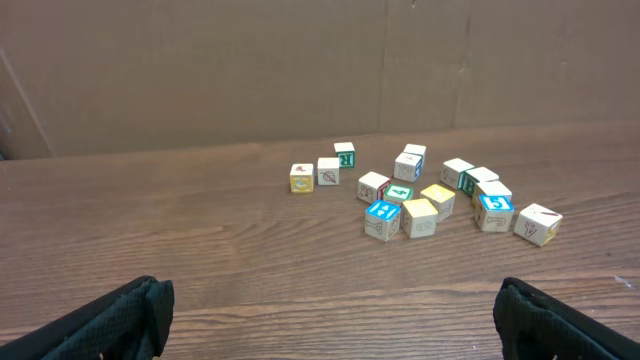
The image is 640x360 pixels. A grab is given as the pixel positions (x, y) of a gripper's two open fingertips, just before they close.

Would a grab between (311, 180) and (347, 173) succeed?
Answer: No

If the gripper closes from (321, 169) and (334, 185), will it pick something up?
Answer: Yes

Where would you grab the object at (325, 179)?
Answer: [[310, 172], [349, 181]]

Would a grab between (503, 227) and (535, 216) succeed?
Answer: No

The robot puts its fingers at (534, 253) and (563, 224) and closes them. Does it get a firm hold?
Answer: Yes

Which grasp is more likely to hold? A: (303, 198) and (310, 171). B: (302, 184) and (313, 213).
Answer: A

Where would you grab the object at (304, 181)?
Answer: [[275, 186], [329, 186]]

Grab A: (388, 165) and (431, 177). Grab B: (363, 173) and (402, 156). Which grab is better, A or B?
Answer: A

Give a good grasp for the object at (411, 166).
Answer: [[391, 178], [427, 159]]

